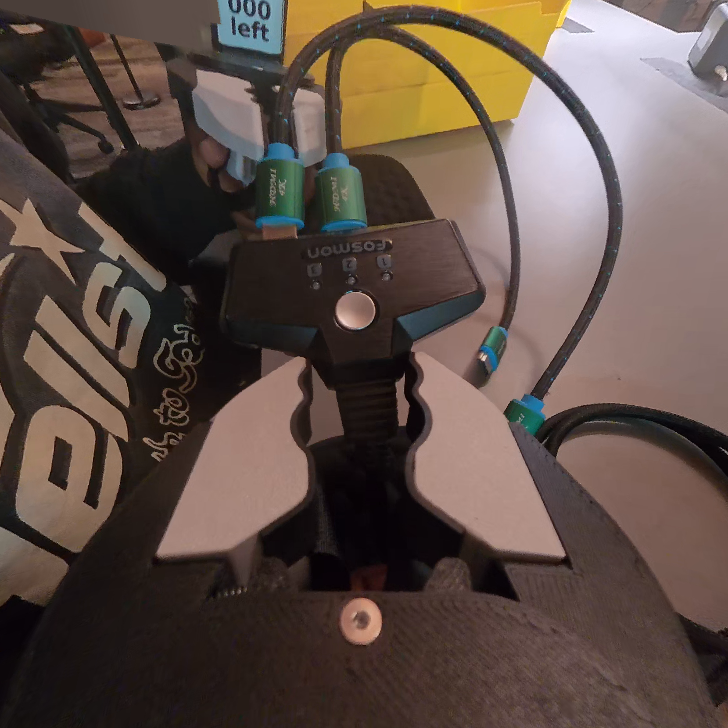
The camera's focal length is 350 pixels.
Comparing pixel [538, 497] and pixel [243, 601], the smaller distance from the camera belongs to pixel [243, 601].
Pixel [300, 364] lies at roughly 11.7 centimeters from the camera.
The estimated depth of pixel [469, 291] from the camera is 13.3 centimeters.
